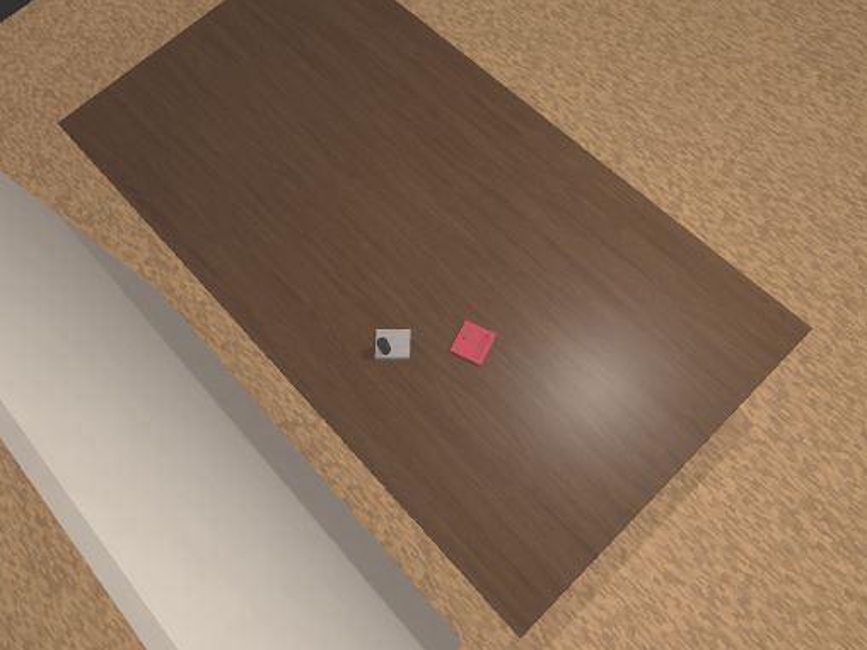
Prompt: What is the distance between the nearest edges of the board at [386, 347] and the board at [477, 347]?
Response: ~83 millimetres.

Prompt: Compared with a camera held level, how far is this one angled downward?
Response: ~69 degrees.

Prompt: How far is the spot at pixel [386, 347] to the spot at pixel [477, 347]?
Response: ~185 millimetres.

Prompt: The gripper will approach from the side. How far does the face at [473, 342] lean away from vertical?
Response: ~87 degrees.

